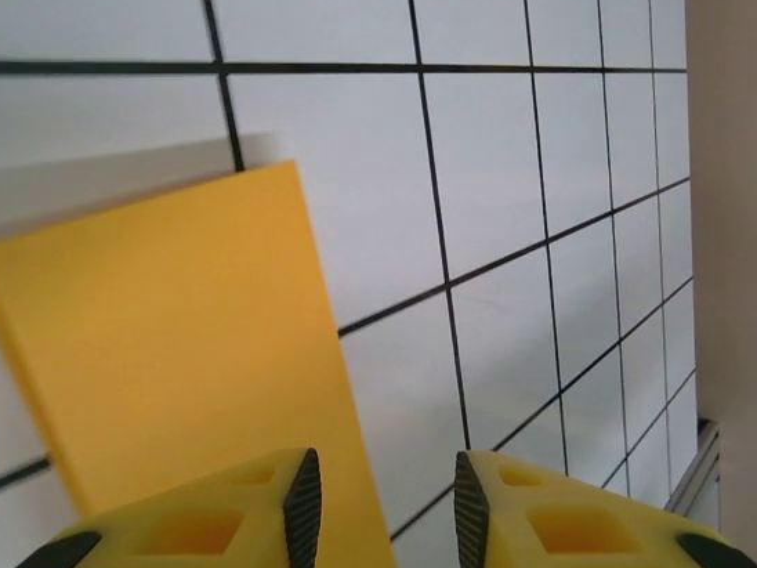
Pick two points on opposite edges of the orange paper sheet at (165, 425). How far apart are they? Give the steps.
True span ~ 9.9 cm
Endpoints: (53, 454), (346, 380)
Span in the image = sqrt((346 - 53)**2 + (454 - 380)**2) = 302 px
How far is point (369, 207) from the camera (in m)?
0.223
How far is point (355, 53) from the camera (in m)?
0.214
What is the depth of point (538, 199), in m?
0.320
